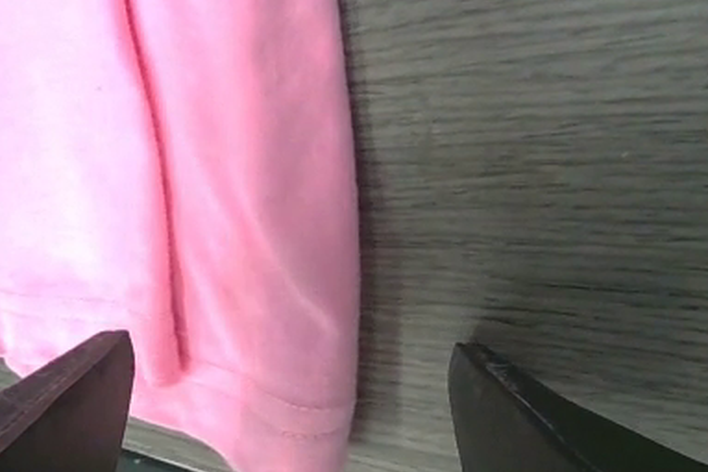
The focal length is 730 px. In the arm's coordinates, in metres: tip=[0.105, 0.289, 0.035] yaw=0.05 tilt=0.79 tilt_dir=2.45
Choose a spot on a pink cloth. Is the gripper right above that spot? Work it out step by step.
Pink cloth: at (91, 17)
Spot straight below the gripper: (325, 339)
Offset right in the image ~ -0.068 m
Offset up in the image ~ 0.065 m
Image right, in the arm's axes = (cos(yaw), sin(yaw)) = (cos(0.05), sin(0.05)) = (0.999, 0.050)
Image up, in the arm's axes = (-sin(yaw), cos(yaw)) = (-0.050, 0.999)
Move = offset right * image right + offset up * image up = -0.068 * (0.999, 0.050) + 0.065 * (-0.050, 0.999) = (-0.071, 0.062) m
Target = tip + move = (0.105, 0.289) + (-0.071, 0.062) = (0.034, 0.351) m
Length of the move = sqrt((-0.071)**2 + 0.062**2) = 0.094 m
Lined up (within 0.02 m)? 0.094 >= 0.02, so no
